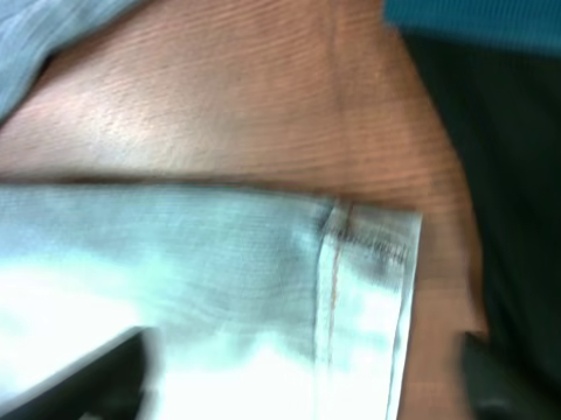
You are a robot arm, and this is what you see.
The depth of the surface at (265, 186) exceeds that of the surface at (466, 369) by 78 mm.
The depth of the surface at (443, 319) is 151 mm.
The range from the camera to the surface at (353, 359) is 167 mm.
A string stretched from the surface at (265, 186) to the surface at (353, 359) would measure 87 mm.
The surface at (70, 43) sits 169 mm from the camera.
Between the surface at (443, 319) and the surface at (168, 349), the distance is 136 mm.
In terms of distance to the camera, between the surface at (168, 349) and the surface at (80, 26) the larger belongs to the surface at (168, 349).
